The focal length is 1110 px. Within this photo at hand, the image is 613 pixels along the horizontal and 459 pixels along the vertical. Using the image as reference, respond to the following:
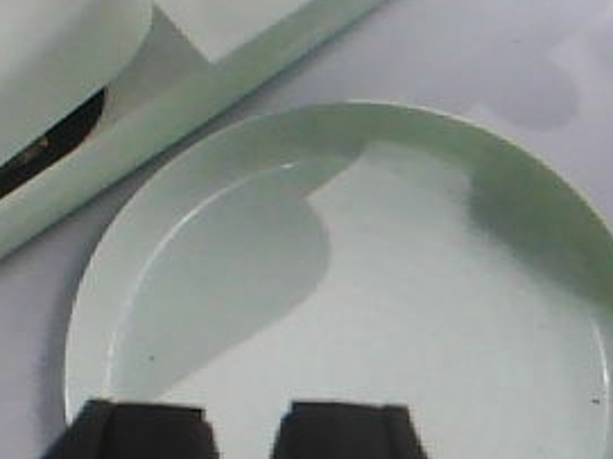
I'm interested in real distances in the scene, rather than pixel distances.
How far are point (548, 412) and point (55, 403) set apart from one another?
159mm

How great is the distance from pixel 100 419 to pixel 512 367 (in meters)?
0.27

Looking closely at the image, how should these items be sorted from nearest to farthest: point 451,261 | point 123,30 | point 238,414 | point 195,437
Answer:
point 195,437
point 123,30
point 238,414
point 451,261

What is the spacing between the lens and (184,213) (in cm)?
38.1

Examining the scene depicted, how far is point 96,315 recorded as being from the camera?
0.36 metres

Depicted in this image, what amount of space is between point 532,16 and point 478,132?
7.3 centimetres

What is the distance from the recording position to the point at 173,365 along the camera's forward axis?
1.187ft

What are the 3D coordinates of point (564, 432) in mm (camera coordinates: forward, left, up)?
(353, -80, -64)

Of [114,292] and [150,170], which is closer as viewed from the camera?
[114,292]

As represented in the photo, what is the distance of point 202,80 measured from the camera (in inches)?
13.86

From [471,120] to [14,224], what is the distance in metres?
0.16

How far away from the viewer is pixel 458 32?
1.401 ft

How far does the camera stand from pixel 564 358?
0.36m

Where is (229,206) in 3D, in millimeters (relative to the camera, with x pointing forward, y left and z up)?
(386, 27, 8)

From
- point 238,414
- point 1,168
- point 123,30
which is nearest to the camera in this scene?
point 123,30

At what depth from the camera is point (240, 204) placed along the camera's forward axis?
38.6 centimetres

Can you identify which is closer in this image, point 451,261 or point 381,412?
point 381,412

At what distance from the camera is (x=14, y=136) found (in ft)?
1.01

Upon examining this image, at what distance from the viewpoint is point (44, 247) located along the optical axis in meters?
0.39

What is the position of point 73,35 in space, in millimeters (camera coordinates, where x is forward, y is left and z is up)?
(297, 63, 53)

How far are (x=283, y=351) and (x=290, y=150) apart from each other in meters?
0.07

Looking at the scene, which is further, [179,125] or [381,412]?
[179,125]

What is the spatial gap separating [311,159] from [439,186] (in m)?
0.05
